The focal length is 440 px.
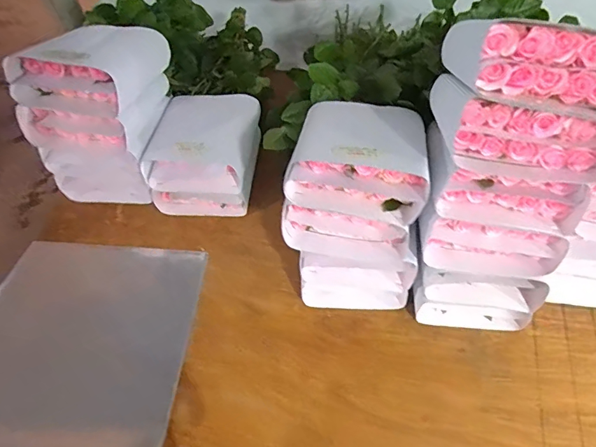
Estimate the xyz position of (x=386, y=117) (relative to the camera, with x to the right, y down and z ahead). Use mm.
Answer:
(140, -167, 689)

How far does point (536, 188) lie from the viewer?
1.847 ft

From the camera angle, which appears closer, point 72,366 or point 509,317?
point 509,317

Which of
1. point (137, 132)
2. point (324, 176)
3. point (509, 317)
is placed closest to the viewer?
point (324, 176)

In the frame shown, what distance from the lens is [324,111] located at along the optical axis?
685mm

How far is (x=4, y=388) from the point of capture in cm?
76.1

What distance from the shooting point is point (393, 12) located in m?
1.352

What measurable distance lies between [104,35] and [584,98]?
27.77 inches

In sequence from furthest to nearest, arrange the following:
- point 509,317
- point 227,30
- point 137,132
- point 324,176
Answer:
point 227,30 > point 137,132 > point 509,317 > point 324,176

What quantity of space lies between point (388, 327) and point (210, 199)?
0.398 metres

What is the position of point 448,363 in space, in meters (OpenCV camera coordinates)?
(0.243, 0.227, 0.708)

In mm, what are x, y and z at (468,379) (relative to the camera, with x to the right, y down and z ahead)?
(271, 247, 696)

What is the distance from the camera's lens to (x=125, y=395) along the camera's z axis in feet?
2.439

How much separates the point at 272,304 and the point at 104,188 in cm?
39.0

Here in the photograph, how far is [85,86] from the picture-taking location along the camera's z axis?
69.0 centimetres

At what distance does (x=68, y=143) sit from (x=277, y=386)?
537mm

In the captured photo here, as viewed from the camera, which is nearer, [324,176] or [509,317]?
[324,176]

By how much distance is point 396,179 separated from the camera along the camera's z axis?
1.906 feet

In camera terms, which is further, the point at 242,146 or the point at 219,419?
the point at 242,146

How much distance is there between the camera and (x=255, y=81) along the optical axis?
91.2 cm

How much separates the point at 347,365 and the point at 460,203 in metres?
0.322

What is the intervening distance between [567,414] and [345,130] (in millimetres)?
539

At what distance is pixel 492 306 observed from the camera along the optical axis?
0.674 meters
